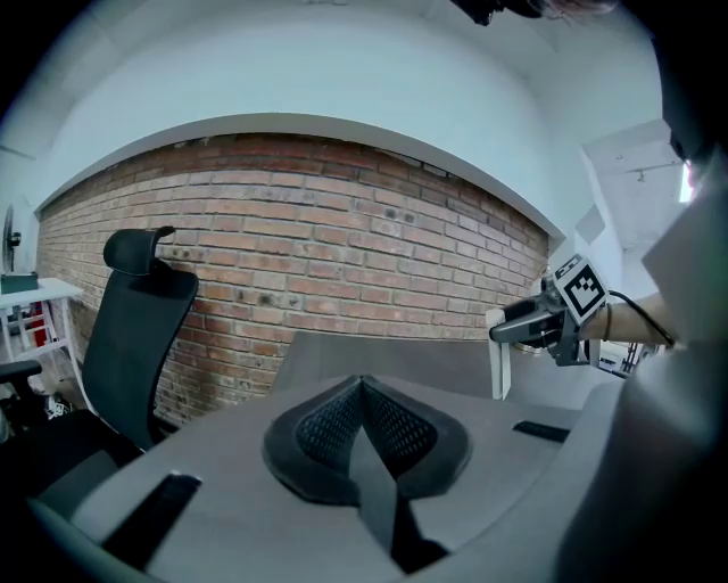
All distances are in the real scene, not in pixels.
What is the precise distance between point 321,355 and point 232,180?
0.652 m

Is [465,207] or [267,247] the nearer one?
[267,247]

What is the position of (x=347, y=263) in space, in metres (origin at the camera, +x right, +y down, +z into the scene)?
(-0.038, -0.097, 0.559)

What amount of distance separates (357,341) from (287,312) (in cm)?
25.0

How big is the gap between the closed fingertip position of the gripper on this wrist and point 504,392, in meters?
0.279

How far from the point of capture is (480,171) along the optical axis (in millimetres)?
472

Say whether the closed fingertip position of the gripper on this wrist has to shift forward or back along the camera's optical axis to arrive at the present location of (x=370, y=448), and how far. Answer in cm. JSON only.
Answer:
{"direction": "forward", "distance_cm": 5.8}

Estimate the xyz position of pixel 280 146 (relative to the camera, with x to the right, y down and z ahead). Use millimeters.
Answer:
(-279, -521, 467)

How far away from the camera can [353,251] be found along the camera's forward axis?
55.6cm

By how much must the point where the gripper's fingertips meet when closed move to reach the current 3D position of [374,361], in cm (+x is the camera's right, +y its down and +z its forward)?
(3.2, 12.1, 30.7)

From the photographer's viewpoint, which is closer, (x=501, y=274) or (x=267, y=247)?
(x=267, y=247)

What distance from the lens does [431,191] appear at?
0.579 meters

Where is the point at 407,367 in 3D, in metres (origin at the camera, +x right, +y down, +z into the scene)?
(0.124, 0.189, 0.407)

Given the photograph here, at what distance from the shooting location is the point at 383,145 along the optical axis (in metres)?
0.467

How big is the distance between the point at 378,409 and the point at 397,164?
28.51 inches

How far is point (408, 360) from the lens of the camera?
44.5 centimetres

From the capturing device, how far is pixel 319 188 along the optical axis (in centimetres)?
51.3

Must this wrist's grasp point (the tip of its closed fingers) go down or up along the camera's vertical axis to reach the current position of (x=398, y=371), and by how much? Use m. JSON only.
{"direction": "down", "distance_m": 0.132}

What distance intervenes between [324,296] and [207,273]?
1.389ft

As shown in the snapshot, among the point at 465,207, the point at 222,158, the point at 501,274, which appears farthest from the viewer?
the point at 501,274

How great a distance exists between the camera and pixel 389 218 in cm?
56.5

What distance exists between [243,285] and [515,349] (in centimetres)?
111.1

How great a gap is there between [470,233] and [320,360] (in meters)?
0.733

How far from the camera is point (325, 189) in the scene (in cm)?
51.7

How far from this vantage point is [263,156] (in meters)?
0.463

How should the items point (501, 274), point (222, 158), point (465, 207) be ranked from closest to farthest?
point (222, 158)
point (465, 207)
point (501, 274)
